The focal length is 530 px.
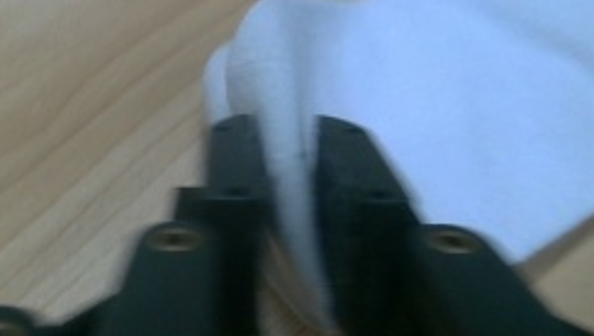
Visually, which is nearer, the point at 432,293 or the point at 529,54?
the point at 432,293

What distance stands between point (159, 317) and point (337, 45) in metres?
0.110

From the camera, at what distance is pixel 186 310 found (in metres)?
0.062

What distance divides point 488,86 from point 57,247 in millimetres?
121

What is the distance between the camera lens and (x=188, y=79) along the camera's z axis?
0.152 metres

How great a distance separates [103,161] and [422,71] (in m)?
0.091

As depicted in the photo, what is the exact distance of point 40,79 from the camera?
148mm

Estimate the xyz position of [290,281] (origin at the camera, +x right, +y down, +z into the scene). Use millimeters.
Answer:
(-1, 22, 103)

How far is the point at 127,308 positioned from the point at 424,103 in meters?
0.104

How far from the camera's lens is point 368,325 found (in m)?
0.085

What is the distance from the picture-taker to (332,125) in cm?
10.9

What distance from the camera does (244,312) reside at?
8.2cm

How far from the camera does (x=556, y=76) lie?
0.493 ft

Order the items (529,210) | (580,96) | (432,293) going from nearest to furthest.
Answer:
1. (432,293)
2. (529,210)
3. (580,96)

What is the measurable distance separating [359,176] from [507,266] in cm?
2.7

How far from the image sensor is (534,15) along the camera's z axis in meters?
0.164

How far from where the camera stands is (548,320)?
6.3cm

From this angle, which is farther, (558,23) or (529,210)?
(558,23)

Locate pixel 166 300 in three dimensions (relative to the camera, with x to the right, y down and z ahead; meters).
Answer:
(-0.016, 0.016, 0.063)

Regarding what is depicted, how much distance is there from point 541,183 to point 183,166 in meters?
0.089

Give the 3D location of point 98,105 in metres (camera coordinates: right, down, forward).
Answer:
(-0.057, -0.018, 0.146)

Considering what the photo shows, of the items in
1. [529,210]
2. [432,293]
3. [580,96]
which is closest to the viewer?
[432,293]

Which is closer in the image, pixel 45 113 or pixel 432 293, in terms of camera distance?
pixel 432 293
